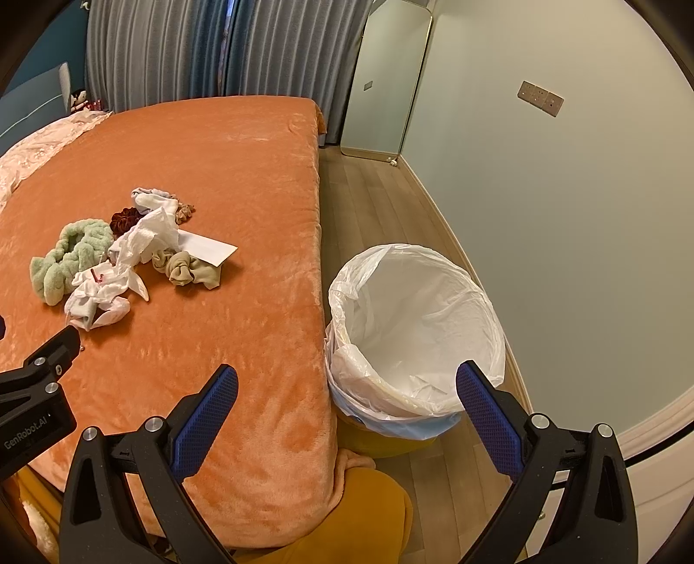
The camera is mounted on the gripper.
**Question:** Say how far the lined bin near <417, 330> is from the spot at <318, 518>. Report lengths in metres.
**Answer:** 0.379

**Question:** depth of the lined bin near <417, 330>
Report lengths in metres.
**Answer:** 0.507

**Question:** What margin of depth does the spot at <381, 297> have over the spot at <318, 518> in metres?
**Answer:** 0.266

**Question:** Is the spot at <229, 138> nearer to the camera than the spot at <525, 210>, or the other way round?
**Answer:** spot at <229, 138>

